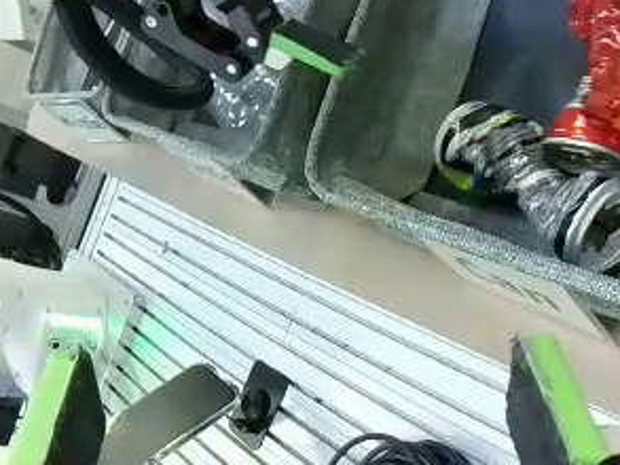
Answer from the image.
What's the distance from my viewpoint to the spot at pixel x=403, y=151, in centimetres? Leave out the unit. 53.0
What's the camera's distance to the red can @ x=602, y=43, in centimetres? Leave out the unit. 40.8
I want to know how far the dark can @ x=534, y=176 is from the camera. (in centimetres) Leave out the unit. 42.1
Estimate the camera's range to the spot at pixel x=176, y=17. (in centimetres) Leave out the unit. 36.2
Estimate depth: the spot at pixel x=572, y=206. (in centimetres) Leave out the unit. 40.0
